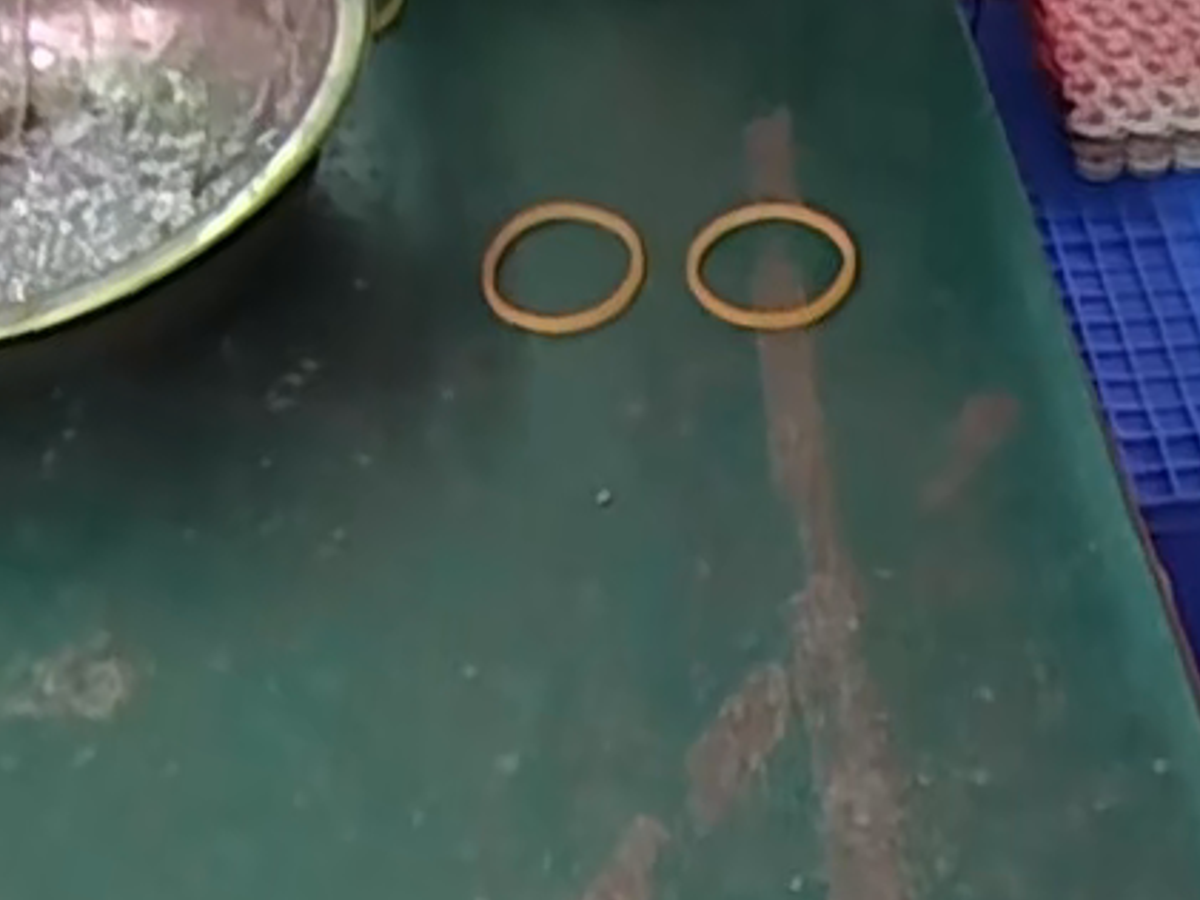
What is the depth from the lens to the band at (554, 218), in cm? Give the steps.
Edge pixels: (480, 268), (646, 268)
Actual span across the line of sight ≈ 3.1 cm
Apparent span = 646 - 480 = 166 px
Focal length ≈ 1590 px
Distance from the camera = focal length × actual span / apparent span = 1590 × 3.1 / 166 = 29.7 cm
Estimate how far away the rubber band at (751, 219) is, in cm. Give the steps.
Edge pixels: (684, 264), (860, 264)
Actual span across the line of sight ≈ 3.3 cm
Apparent span = 860 - 684 = 176 px
Distance from the camera = focal length × actual span / apparent span = 1590 × 3.3 / 176 = 29.8 cm
